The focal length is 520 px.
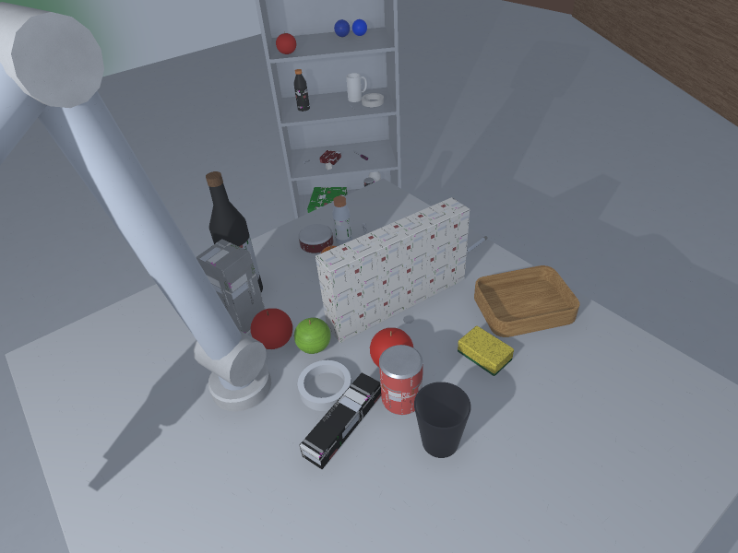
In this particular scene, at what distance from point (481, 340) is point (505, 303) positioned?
15.1cm

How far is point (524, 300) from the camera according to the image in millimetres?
1123

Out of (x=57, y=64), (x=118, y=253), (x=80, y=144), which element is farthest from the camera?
(x=118, y=253)

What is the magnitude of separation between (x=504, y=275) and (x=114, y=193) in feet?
2.611

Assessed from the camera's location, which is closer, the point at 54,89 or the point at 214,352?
the point at 54,89

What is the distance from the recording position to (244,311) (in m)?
1.065

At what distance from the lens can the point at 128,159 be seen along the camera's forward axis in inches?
23.99

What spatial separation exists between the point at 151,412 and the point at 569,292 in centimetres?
85.3

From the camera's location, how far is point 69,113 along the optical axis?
1.766ft

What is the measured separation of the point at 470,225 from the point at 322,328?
5.716 feet

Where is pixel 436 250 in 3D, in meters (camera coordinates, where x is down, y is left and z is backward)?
(-0.054, -0.139, -1.074)

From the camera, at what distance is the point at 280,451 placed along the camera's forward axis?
2.912 ft

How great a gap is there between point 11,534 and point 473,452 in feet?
4.961

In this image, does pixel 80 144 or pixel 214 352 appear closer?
pixel 80 144

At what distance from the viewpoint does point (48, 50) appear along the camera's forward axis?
0.487m

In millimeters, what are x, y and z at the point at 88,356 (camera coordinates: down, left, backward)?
(165, 580, -1079)

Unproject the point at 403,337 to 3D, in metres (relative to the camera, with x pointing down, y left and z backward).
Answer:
(0.114, -0.064, -0.969)

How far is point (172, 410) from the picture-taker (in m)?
0.964

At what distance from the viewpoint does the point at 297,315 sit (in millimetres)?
1132

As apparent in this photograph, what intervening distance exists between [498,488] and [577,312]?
0.413m

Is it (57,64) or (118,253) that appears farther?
(118,253)

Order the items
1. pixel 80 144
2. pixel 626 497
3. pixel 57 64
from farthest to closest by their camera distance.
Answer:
1. pixel 626 497
2. pixel 80 144
3. pixel 57 64

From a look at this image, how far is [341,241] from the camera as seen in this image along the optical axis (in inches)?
51.49
